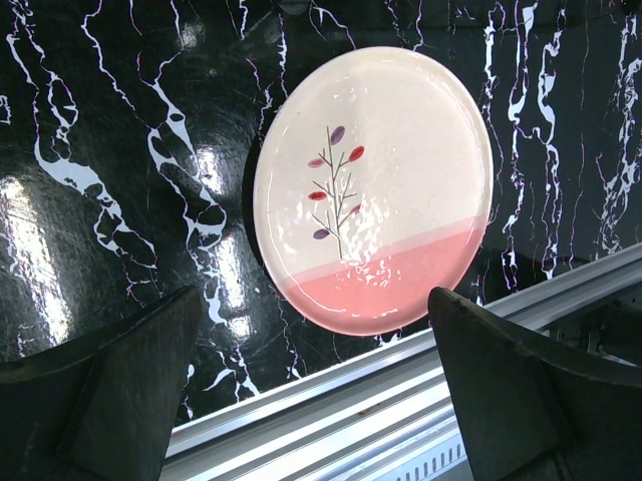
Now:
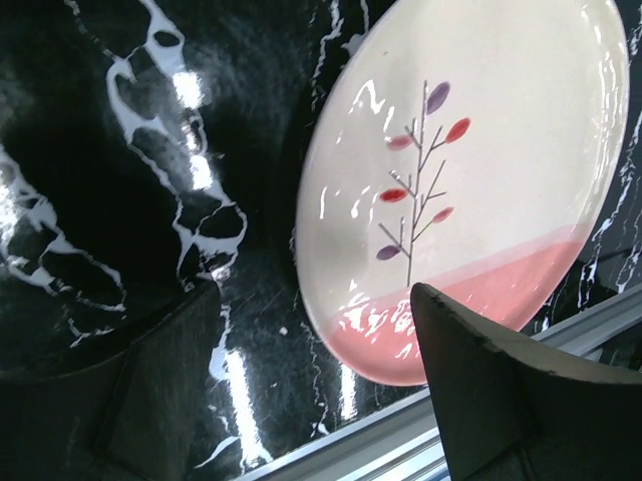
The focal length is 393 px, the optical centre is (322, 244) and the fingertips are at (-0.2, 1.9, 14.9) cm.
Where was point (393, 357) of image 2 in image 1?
[340, 312]
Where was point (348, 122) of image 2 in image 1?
[279, 152]
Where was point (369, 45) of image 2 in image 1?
[284, 109]
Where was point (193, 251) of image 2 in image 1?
[195, 232]
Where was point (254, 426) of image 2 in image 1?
[243, 363]
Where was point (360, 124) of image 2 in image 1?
[287, 153]
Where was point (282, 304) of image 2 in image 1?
[254, 269]
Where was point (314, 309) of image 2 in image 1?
[274, 274]
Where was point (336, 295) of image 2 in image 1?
[287, 264]
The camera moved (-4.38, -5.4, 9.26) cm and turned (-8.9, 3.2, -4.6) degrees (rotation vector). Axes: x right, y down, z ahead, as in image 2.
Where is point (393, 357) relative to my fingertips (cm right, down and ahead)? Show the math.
In image 1: (340, 312)
Lens distortion: small
Without the rotation = (340, 312) rotated by (8.9, -3.2, 4.6) degrees = (315, 251)
Parallax in y = 251 − 357 = -106 px
Pixels from centre = 251 − 244 = 7 px
Depth = (focal length × move down − pixels from centre × move ahead) ÷ parallax = (393 × (-5.4) − 7 × 9.26) ÷ (-106) = (-2122.2 − 64.82) ÷ (-106) = -2187.02 ÷ (-106) = 20.6 cm
Right of the camera = (x − centre x) × depth ÷ focal length = (393 − 322) × 20.6 ÷ 393 = 3.7 cm
Down from the camera = (y − centre y) × depth ÷ focal length = (357 − 244) × 20.6 ÷ 393 = 5.9 cm
From the fingertips = (right, down, depth) − fingertips = (3.7, 5.9, 20.6) − (-0.2, 1.9, 14.9) = (3.9, 4.0, 5.7) cm
Between the fingers? no
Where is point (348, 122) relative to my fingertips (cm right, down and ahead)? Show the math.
In image 1: (279, 152)
Lens distortion: small
Without the rotation = (279, 152) rotated by (8.9, -3.2, 4.6) degrees = (264, 79)
Parallax in x = 264 − 348 = -84 px
Pixels from centre = 264 − 322 = -58 px
Depth = (focal length × move right − pixels from centre × move ahead) ÷ parallax = (393 × (-4.38) − (-58) × 9.26) ÷ (-84) = (-1721.34 − (-537.08)) ÷ (-84) = -1184.26 ÷ (-84) = 14.1 cm
Right of the camera = (x − centre x) × depth ÷ focal length = (348 − 322) × 14.1 ÷ 393 = 0.9 cm
Down from the camera = (y − centre y) × depth ÷ focal length = (122 − 244) × 14.1 ÷ 393 = -4.4 cm
From the fingertips = (right, down, depth) − fingertips = (0.9, -4.4, 14.1) − (-0.2, 1.9, 14.9) = (1.1, -6.3, -0.8) cm
Between the fingers? no
